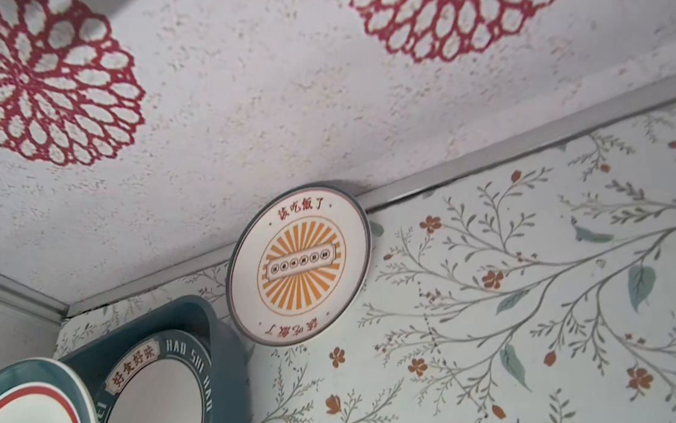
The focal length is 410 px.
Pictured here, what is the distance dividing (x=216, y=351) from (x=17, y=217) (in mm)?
354

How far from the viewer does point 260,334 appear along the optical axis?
1.343 feet

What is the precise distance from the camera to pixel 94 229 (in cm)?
50.9

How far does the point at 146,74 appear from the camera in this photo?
1.165 feet

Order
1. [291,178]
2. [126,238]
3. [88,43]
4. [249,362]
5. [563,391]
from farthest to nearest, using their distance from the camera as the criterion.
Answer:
[126,238], [291,178], [249,362], [88,43], [563,391]

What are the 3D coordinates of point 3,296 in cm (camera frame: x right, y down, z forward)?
(-54.4, 12.8, 57.9)

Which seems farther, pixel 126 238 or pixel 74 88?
pixel 126 238

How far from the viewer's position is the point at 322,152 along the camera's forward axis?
44.6cm

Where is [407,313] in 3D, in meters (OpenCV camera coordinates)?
(0.059, 0.085, 0.365)

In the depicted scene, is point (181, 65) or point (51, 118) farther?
point (51, 118)

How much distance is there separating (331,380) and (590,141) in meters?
0.290

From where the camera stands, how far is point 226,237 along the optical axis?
54.3 cm

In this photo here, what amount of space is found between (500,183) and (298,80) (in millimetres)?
200

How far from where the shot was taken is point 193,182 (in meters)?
0.464

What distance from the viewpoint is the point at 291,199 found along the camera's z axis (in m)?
0.485

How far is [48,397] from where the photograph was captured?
25.5 centimetres

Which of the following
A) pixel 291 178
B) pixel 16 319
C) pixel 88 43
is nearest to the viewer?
pixel 88 43

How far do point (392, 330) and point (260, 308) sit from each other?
0.149m

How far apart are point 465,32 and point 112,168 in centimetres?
37.3

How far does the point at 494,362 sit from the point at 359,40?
0.859 feet

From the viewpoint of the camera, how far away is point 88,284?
0.613 m

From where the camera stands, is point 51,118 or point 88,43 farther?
point 51,118

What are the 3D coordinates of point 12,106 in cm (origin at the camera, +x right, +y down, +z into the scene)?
(-31.5, -9.6, 36.0)
